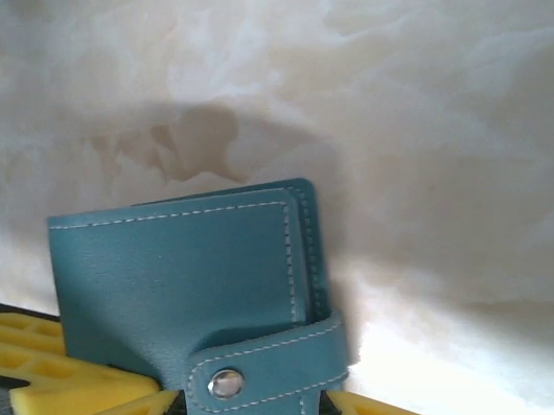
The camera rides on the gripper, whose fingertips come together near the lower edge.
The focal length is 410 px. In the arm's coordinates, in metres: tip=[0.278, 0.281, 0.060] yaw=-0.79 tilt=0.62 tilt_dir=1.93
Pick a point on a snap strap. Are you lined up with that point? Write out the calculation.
Snap strap: pixel (260, 388)
Where the gripper would land if it went straight down: (298, 370)
Error right in the picture ≈ -0.008 m
Error up in the picture ≈ -0.005 m
Picture right, in the arm's axes = (cos(yaw), sin(yaw)) = (cos(-0.79), sin(-0.79)) = (0.704, -0.710)
Picture up, in the arm's axes = (-sin(yaw), cos(yaw)) = (0.710, 0.704)
Move = error right × picture right + error up × picture up = -0.008 × (0.704, -0.710) + (-0.005) × (0.710, 0.704) = (-0.009, 0.002) m
Target = tip + move = (0.278, 0.281) + (-0.009, 0.002) = (0.269, 0.283) m
Distance to move = √((-0.009)² + 0.002²) = 0.009 m
Lined up (within 0.02 m)? 0.009 < 0.02, so yes
